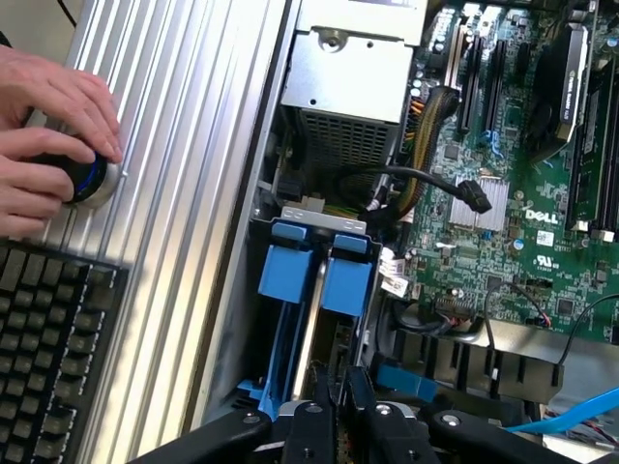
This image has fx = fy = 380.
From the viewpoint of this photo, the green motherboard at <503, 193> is 0.317 m away.
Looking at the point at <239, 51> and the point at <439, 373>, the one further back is the point at <239, 51>.
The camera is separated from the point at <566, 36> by 0.280 m.
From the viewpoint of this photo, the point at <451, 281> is 0.321 m away.
